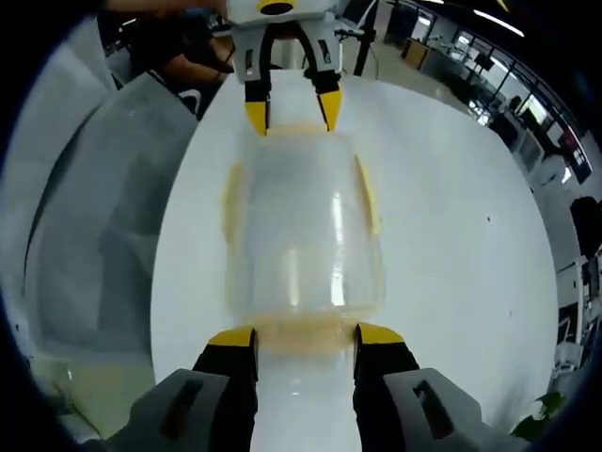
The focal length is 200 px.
What's the depth of the surface at (250, 75) in this frame? Report lengths in m.
roughly 0.142 m
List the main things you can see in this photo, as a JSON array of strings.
["clear plastic container", "white table", "gripper fingers with yellow tips", "grey bin-like object", "office area in the background", "green leaves"]
Need to know the nearer one: the surface at (445, 137) or the surface at (265, 239).
the surface at (265, 239)
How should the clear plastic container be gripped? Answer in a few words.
Gently, by opposite edges, keeping it level.
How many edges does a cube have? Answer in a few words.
Twelve edges.
Pick the nearer of the container @ (303, 226) and the surface at (180, 234).
the container @ (303, 226)
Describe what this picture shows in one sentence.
A fisheye view shows black and grey grippers with yellow tips around a clear plastic container on a white table, with an office in the background.
